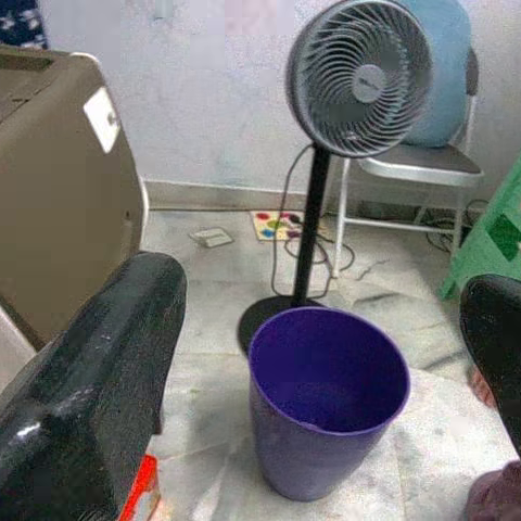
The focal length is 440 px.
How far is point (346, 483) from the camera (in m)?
0.88
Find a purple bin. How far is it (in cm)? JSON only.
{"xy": [329, 377], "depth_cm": 90.2}
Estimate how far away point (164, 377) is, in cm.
8.8
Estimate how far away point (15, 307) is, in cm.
24.9
